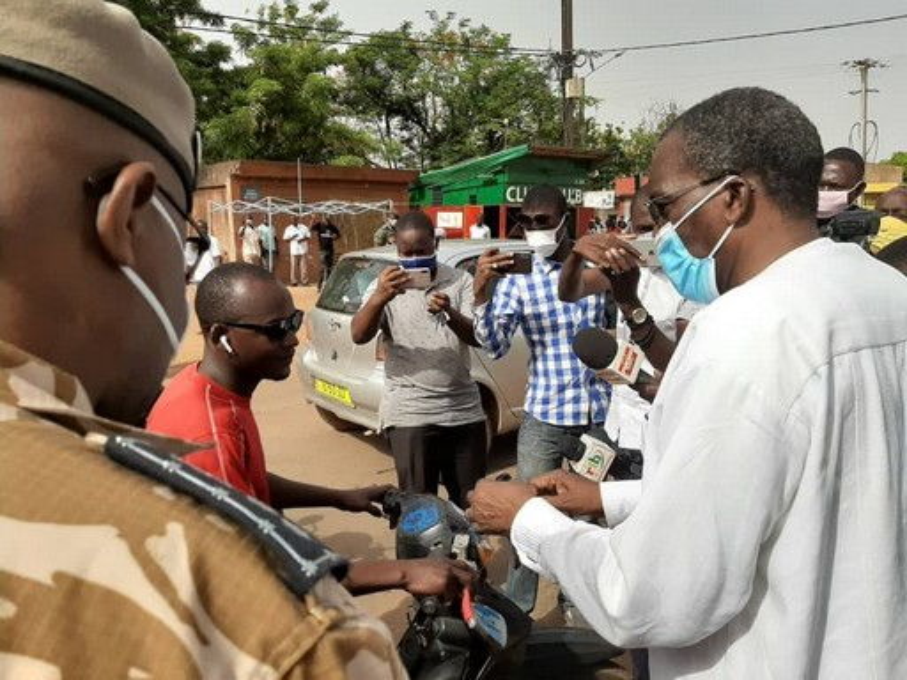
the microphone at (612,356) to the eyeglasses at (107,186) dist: 1047 millimetres.
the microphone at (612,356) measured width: 69 millimetres.
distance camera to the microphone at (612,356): 1786 millimetres.
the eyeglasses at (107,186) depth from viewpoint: 916 millimetres.
